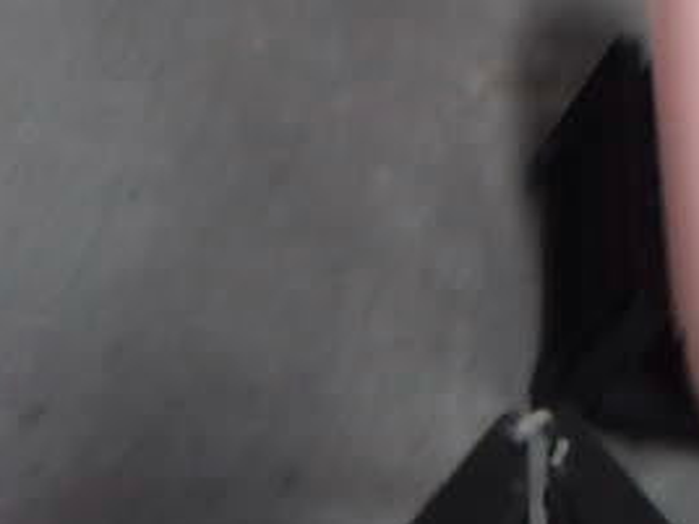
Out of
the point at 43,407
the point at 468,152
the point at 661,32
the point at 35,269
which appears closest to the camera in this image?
the point at 661,32

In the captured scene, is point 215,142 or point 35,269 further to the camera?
point 215,142

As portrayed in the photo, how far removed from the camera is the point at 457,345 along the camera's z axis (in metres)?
0.404

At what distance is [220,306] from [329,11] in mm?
149

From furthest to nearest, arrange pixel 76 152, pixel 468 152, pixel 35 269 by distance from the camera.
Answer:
pixel 468 152 > pixel 76 152 > pixel 35 269

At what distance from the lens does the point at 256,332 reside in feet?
1.259

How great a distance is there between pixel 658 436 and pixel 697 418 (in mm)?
15

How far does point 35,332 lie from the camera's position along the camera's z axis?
364 millimetres

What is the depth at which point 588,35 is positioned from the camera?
521 mm

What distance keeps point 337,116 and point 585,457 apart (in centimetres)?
34.6

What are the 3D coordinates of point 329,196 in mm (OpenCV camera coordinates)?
(-7, -23, 423)

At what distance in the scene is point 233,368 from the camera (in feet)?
1.228

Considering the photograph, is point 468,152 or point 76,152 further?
point 468,152

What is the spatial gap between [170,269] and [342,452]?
80 mm

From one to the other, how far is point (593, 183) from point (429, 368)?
0.084m

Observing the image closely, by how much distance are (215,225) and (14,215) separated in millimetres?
60

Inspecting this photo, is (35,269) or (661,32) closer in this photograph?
(661,32)

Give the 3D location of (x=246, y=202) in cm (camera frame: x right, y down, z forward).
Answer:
(-3.4, -2.1, 41.1)

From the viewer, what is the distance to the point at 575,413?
0.387 m

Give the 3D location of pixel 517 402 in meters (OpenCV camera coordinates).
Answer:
(0.056, 0.047, 0.398)

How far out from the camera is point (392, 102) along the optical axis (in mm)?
458

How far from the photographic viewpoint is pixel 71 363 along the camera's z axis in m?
0.361

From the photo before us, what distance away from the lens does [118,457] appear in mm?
349
